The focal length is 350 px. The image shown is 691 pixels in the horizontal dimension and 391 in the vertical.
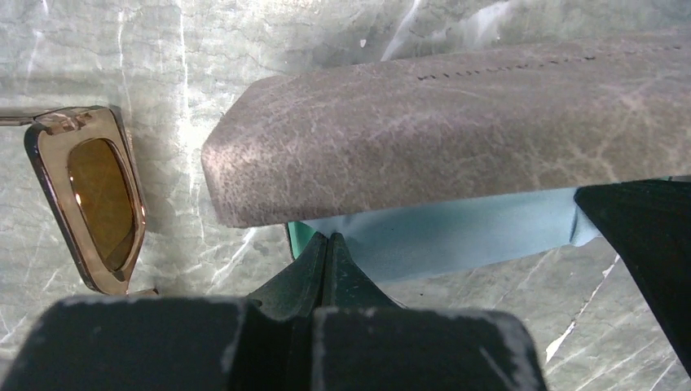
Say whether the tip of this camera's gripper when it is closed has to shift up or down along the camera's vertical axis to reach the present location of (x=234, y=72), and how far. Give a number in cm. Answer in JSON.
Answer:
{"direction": "up", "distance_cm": 6.5}

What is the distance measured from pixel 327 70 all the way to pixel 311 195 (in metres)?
0.07

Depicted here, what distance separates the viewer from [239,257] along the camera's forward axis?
17.0 centimetres

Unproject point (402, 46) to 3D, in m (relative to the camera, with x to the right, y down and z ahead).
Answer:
(0.022, -0.057, 0.134)

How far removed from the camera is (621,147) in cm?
6.2

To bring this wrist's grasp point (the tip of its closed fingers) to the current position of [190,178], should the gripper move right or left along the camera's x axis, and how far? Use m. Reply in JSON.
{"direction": "left", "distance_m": 0.061}

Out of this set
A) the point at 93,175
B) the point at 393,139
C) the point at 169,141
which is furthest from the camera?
the point at 169,141

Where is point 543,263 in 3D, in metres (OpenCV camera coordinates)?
(0.102, 0.034, 0.179)

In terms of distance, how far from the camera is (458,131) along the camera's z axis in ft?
0.20

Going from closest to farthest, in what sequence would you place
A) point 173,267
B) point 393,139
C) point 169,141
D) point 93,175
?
1. point 393,139
2. point 93,175
3. point 169,141
4. point 173,267

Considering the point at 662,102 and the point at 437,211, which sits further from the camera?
the point at 437,211

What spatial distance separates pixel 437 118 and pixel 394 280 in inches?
4.59

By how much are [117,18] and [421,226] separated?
0.469 feet

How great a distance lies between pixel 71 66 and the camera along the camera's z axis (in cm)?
13.1

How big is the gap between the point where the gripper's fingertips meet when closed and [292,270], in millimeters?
50

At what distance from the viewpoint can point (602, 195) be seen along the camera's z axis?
135mm

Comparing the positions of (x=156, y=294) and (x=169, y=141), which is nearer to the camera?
(x=169, y=141)

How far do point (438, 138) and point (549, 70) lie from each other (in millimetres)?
42

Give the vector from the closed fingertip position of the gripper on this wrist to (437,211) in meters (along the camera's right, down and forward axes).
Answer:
(0.047, -0.011, 0.005)

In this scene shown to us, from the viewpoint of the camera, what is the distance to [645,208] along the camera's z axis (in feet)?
0.39

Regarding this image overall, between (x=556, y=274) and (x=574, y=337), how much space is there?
0.05m

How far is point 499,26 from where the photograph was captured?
5.20 inches

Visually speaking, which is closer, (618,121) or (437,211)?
(618,121)

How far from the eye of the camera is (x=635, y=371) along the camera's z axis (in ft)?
0.71

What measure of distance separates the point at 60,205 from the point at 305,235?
8.3 cm

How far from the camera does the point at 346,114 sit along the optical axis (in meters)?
0.07

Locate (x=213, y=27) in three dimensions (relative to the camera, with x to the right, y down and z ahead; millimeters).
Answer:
(-48, -62, 128)
